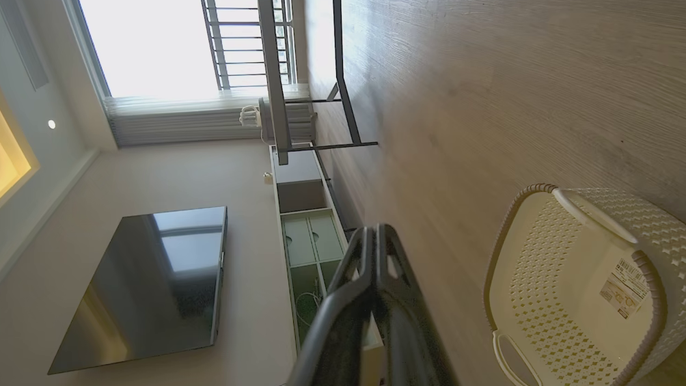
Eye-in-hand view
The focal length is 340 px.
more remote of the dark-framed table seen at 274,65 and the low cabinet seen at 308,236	The low cabinet.
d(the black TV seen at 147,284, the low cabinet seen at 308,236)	3.1 ft.
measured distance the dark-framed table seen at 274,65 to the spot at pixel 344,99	1.5 ft.
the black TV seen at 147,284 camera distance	6.6 ft.
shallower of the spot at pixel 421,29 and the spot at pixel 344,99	The spot at pixel 421,29.
